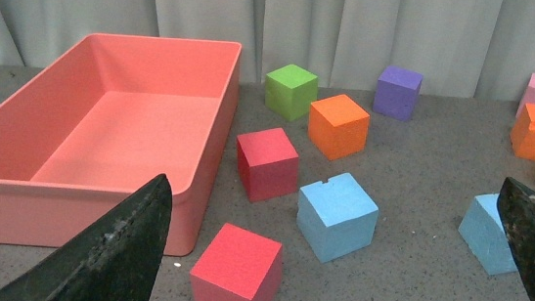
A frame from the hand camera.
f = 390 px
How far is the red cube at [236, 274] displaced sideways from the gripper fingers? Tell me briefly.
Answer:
Around 6.0 cm to the left.
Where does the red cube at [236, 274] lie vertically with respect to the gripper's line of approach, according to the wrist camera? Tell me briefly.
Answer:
Go 20.7 cm down.
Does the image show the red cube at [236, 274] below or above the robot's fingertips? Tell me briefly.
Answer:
The red cube at [236, 274] appears below the robot's fingertips in the image.
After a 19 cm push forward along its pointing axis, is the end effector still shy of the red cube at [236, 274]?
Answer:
no
